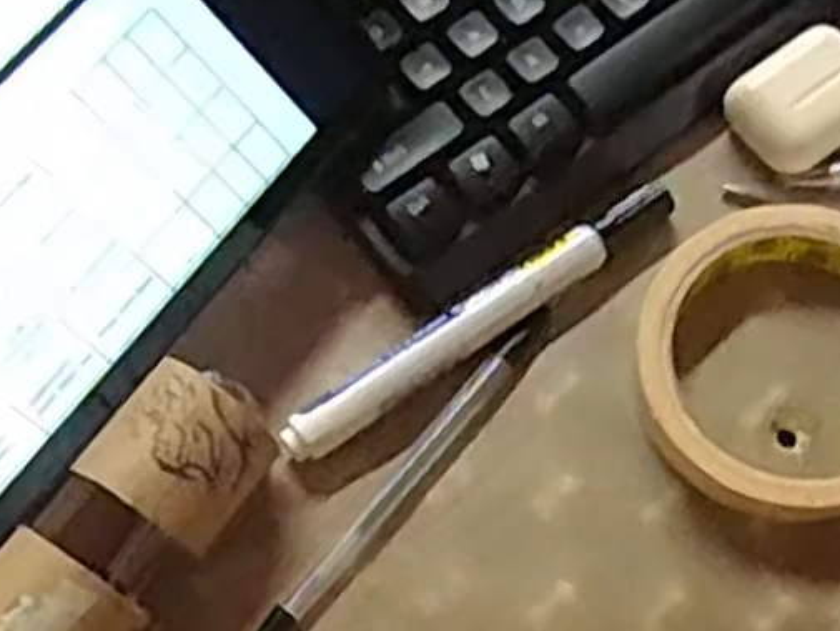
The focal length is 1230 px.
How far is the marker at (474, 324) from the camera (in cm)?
37.7
